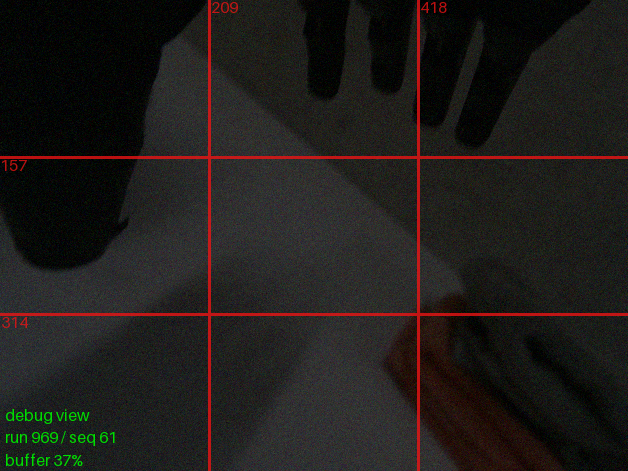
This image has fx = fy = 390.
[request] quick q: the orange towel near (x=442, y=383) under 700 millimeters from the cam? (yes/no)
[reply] Yes
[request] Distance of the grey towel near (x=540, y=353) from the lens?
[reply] ~239 millimeters
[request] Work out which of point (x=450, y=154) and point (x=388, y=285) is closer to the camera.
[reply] Point (x=388, y=285)
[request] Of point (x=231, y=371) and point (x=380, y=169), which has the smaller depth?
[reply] Point (x=231, y=371)
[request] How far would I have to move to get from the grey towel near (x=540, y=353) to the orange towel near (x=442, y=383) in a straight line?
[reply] ~78 millimeters
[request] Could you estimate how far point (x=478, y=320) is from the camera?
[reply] ~332 millimeters
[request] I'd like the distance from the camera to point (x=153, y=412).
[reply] ~188 millimeters
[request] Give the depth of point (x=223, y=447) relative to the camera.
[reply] ~196 millimeters
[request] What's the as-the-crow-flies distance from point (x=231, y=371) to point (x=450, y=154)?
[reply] ~518 millimeters
